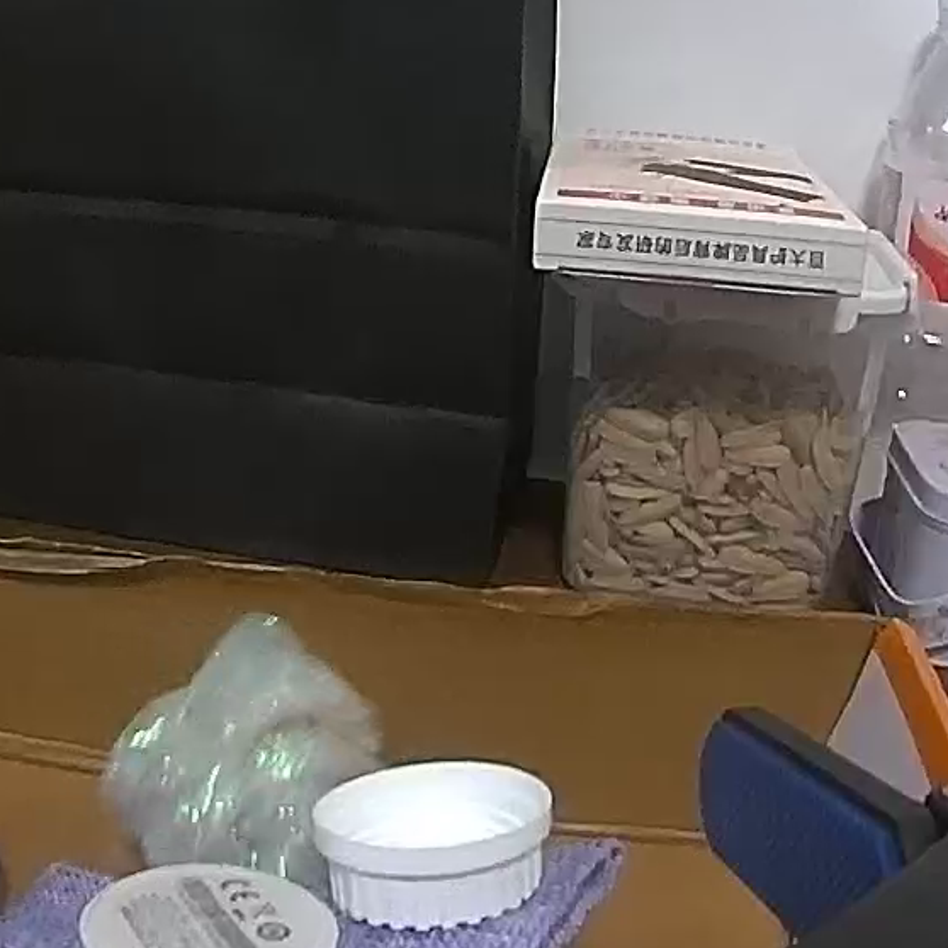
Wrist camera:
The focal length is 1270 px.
**If you walked around to the far side and faced the camera, would the white disc be on your left or right relative to the white lid?**
right

**If x runs from the photo's left edge rightward, is the white lid's x minus the white disc's x positive?**
yes

